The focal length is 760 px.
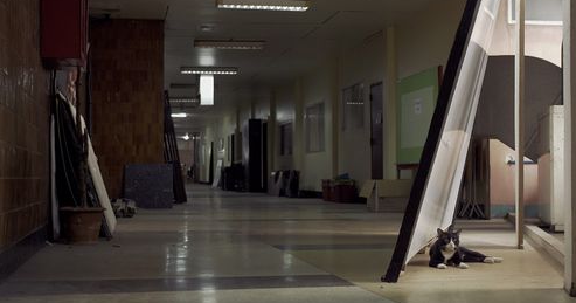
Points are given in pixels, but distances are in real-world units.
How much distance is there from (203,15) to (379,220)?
453 centimetres

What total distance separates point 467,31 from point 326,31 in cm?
869

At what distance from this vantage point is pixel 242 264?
4.79 metres

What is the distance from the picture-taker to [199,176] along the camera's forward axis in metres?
43.5

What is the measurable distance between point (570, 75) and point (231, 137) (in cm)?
2603

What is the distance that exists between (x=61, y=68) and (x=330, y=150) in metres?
10.5

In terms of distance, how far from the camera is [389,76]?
40.8 ft

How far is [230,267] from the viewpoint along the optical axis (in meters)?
4.69

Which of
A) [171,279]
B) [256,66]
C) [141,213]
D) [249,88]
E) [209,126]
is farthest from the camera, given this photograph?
[209,126]

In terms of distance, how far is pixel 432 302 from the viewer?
11.0ft

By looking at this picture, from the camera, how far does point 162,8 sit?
36.9 ft

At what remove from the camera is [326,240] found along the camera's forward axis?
6.55 meters

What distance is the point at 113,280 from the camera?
416cm

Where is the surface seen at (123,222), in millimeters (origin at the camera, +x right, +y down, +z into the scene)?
(-1879, 813, 8778)

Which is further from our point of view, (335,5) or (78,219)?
(335,5)

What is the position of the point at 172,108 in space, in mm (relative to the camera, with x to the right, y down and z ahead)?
(-4175, -1562, 27711)

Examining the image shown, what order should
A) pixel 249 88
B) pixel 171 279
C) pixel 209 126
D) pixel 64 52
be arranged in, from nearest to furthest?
1. pixel 171 279
2. pixel 64 52
3. pixel 249 88
4. pixel 209 126

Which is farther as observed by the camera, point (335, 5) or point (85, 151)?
point (335, 5)

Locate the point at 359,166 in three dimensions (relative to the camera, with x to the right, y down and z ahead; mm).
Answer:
(1343, 286, 14369)

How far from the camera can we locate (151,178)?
38.0 feet

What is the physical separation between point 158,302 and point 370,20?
933 centimetres

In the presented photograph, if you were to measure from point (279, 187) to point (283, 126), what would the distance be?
100 inches
